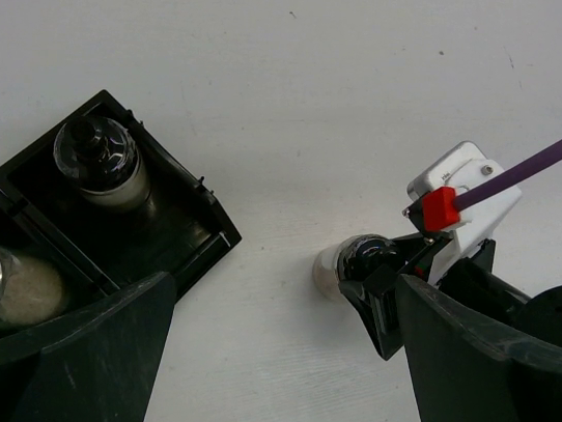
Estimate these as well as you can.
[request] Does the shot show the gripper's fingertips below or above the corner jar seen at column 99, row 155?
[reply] In the shot, the gripper's fingertips are below the corner jar seen at column 99, row 155.
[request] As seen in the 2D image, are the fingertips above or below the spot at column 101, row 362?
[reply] The fingertips appear above the spot at column 101, row 362 in the 2D image.
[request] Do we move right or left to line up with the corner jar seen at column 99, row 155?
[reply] To reach the corner jar seen at column 99, row 155, the hand has to go left.
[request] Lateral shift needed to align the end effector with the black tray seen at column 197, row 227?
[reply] The left/right displacement of the black tray seen at column 197, row 227 relative to the tool tip is 10.1cm to the left.
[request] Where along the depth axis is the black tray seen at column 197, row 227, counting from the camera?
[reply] The black tray seen at column 197, row 227 lies at roughly 42.7cm from the camera.
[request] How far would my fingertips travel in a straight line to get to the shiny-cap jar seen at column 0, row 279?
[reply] The shiny-cap jar seen at column 0, row 279 sits 20.8cm from the gripper's fingertips.
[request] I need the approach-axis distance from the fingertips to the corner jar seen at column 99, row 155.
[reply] The forward distance from the fingertips along the gripper's axis to the corner jar seen at column 99, row 155 is 15.6cm.
